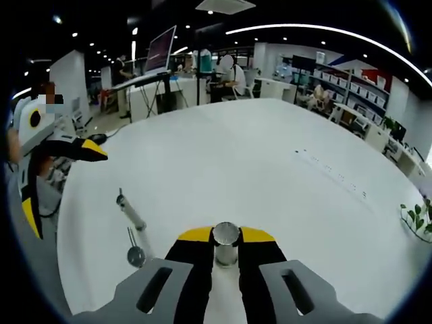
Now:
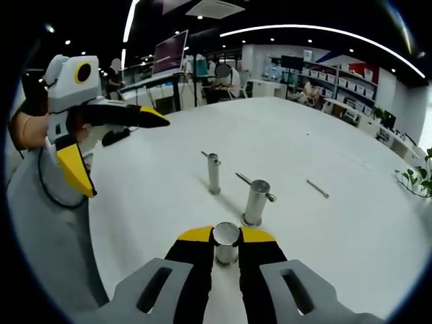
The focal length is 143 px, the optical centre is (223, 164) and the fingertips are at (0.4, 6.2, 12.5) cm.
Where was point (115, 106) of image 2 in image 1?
[64, 141]
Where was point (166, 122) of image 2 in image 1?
[104, 157]
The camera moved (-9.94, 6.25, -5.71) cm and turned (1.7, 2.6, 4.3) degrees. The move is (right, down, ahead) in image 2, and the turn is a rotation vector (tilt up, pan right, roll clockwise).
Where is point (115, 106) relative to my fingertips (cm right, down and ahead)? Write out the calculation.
Same point in image 1: (64, 141)
Lens distortion: too large to triangulate
Depth: about 14.1 cm
Right of the camera: about -14.7 cm
Down from the camera: about -8.0 cm
From the fingertips = (right, down, depth) - fingertips = (-14.7, -8.0, 14.1) - (0.4, 6.2, 12.5) = (-15.1, -14.2, 1.6) cm
Between the fingers? no
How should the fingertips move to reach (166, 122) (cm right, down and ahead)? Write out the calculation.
Same point in image 1: (104, 157)
Lens distortion: too large to triangulate
Depth: about 18.6 cm
Right of the camera: about -8.1 cm
Down from the camera: about -6.0 cm
From the fingertips = (right, down, depth) - fingertips = (-8.1, -6.0, 18.6) - (0.4, 6.2, 12.5) = (-8.5, -12.2, 6.1) cm
Between the fingers? no
